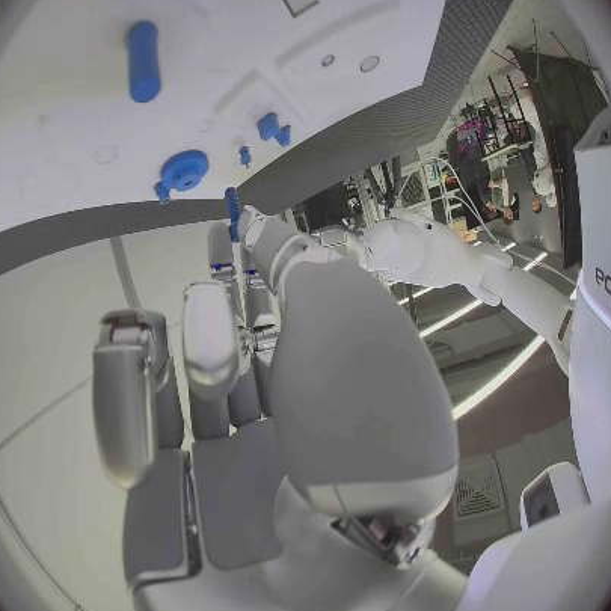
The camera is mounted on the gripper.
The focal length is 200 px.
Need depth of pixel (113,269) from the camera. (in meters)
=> 0.692 m.
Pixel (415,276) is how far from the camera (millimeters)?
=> 336 mm.
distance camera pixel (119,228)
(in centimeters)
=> 23.9 cm.
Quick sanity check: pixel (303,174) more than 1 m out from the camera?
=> No.
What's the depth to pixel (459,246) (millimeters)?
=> 332 mm.
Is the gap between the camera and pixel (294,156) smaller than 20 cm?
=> No.
